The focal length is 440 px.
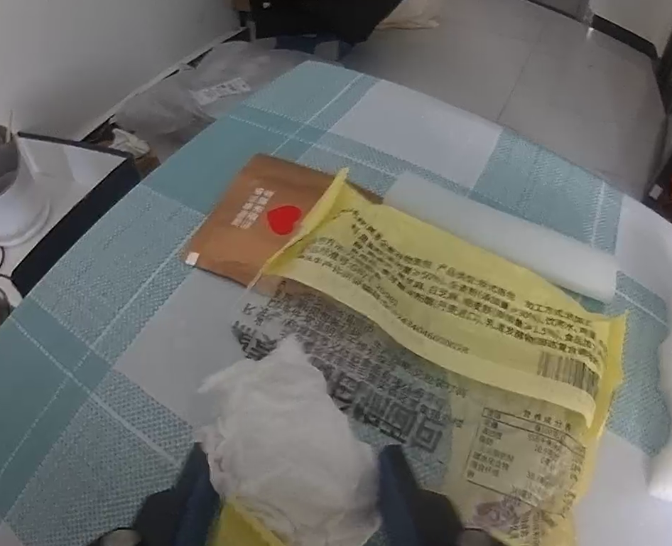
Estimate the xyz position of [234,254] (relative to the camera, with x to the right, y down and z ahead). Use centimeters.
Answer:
(-3.7, -0.7, 16.1)

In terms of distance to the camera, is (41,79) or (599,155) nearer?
(41,79)

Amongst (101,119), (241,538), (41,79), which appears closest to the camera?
(241,538)

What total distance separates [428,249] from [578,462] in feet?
0.293

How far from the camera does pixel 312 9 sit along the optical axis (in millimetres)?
827

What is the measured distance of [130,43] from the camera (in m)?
0.804

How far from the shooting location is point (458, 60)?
118.3cm

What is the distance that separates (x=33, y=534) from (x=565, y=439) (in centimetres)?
17.5

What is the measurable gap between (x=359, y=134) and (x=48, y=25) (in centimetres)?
79.3

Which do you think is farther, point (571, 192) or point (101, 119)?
point (101, 119)

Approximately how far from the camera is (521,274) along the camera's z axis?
15.0 cm

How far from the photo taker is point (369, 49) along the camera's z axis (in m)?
1.182

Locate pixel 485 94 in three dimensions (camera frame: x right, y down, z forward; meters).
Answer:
(0.403, -0.490, 1.066)

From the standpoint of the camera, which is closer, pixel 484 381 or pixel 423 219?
pixel 484 381

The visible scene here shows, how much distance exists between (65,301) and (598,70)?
1.778 m

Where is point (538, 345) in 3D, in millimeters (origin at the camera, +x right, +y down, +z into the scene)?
(67, 22, 133)

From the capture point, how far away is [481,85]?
42.99 inches

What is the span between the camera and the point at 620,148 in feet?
3.249

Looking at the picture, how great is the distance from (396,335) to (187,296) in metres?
0.076

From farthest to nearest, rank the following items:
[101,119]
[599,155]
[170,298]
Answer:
1. [599,155]
2. [101,119]
3. [170,298]

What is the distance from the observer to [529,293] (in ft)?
0.478

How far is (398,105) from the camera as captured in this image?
226 millimetres

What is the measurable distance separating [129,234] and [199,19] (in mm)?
1033
